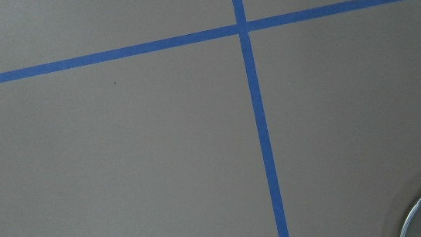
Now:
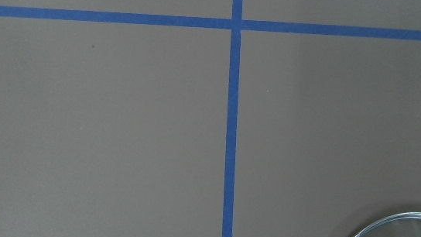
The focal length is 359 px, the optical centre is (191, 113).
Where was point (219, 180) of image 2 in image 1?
[262, 180]
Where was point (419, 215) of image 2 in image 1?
out of view
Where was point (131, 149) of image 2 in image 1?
[172, 169]
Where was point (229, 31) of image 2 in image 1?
[237, 36]
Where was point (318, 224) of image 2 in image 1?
[372, 202]
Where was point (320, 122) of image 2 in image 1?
[349, 101]
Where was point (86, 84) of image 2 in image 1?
[117, 119]
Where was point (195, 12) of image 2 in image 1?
[200, 27]
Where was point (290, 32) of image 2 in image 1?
[297, 21]
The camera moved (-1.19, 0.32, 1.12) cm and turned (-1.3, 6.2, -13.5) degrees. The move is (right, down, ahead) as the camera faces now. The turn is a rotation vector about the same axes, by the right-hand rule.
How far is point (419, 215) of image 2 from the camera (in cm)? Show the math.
Match in image 1: out of view, so can't triangulate
Estimated depth ≈ 36.1 cm
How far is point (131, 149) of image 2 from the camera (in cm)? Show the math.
Match in image 1: (172, 169)
Lens distortion: small
Without the rotation = (172, 169) rotated by (1.3, -6.2, 13.5) degrees = (121, 151)
Shift in x = 121 − 131 = -10 px
Pixels from centre = 121 − 191 = -70 px
Depth = (focal length × move right − pixels from centre × move ahead) ÷ shift = (359 × (-1.19) − (-70) × 1.12) ÷ (-10) = (-427.21 − (-78.4)) ÷ (-10) = -348.81 ÷ (-10) = 34.9 cm
